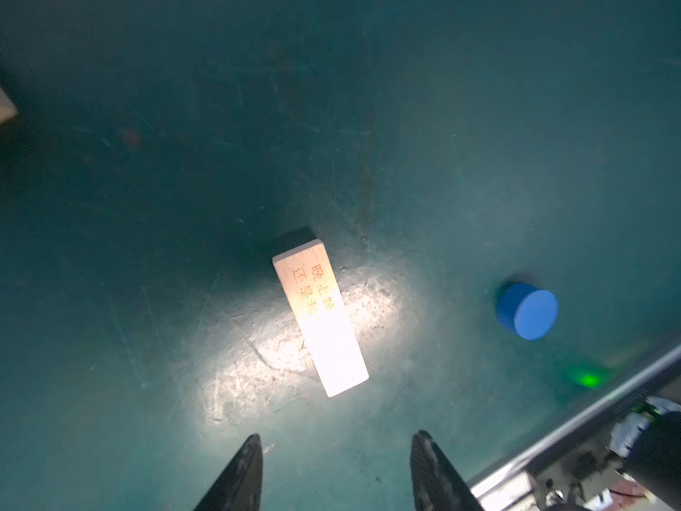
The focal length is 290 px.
Q: Please report the distance between the lens and the surface at [384, 119].
A: 14.4 cm, roughly.
Q: From where this photo was taken, how far away is the surface at [372, 178]?
A: Estimated at 14.8 cm.
Q: From the camera, how far is the surface at [270, 162]?
A: Approximately 13.6 cm.
Q: depth from camera for the surface at [600, 165]
A: Maybe 17.8 cm.
Q: How far do you reckon the surface at [600, 165] is from the surface at [384, 119]?
A: My estimate is 14.0 cm.
